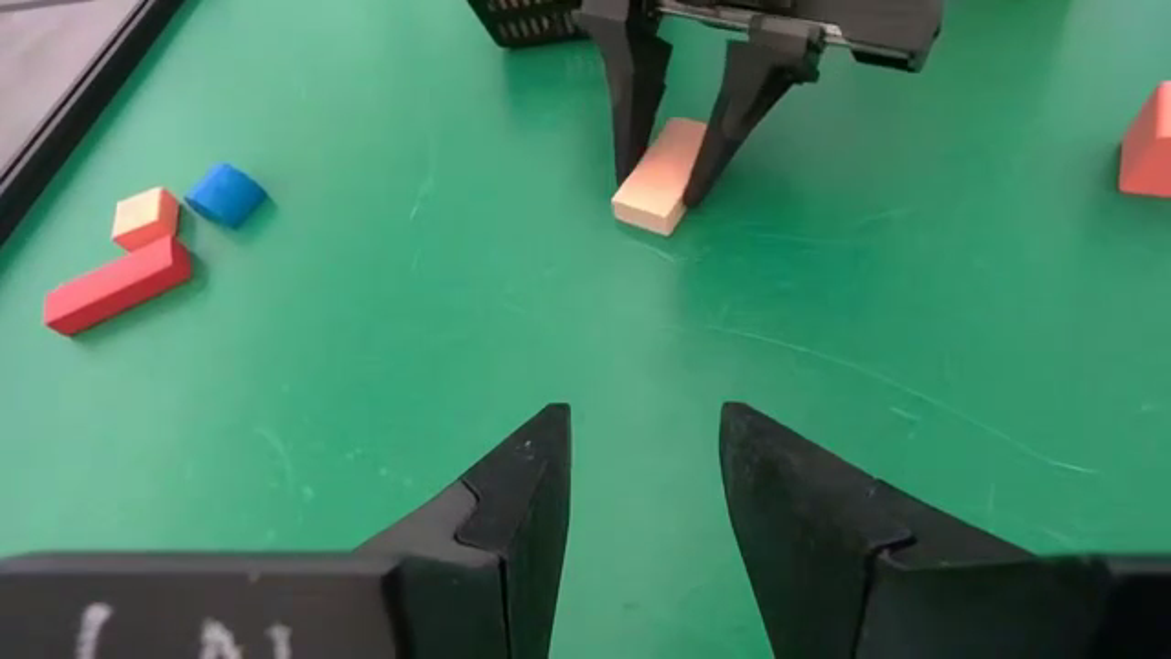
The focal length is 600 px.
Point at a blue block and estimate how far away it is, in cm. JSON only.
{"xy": [225, 198], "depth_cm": 33.6}
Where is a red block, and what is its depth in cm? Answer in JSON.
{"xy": [136, 277], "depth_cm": 31.8}
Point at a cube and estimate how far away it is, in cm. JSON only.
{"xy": [149, 211], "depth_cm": 34.3}
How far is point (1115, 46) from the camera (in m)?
0.275
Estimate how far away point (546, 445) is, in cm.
8.5
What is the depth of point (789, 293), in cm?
24.8
